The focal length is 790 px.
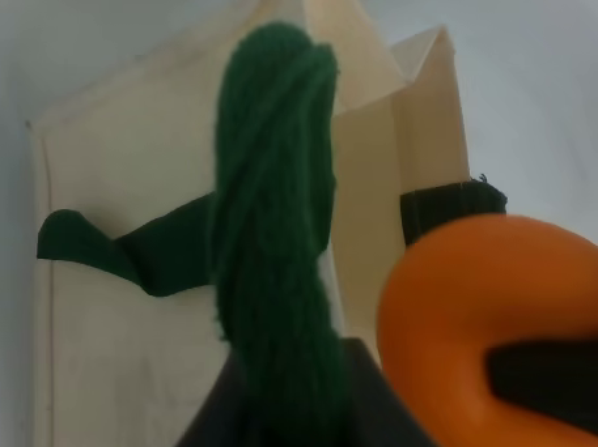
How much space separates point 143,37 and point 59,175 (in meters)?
0.10

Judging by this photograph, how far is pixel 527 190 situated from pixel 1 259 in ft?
1.01

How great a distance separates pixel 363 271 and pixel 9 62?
0.754 ft

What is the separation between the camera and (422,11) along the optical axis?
1.630 ft

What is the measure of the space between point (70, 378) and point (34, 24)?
201mm

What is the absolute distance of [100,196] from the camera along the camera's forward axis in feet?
1.33

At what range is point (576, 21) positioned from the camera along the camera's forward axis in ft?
1.69

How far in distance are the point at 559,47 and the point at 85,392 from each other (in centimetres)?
35.3

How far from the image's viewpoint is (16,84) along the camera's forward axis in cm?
44.0

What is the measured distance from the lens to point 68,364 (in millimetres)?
397

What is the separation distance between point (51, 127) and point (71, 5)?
0.250 ft

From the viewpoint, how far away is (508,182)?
19.11 inches

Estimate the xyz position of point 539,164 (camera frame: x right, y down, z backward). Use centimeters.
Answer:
(14.7, -3.7, -49.2)

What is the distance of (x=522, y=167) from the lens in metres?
0.49

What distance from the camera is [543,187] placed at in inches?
19.27

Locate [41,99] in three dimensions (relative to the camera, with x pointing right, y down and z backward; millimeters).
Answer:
(-144, -69, -441)

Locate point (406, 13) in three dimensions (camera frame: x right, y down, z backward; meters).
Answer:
(0.067, -0.131, -0.494)

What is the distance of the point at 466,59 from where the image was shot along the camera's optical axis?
496 millimetres
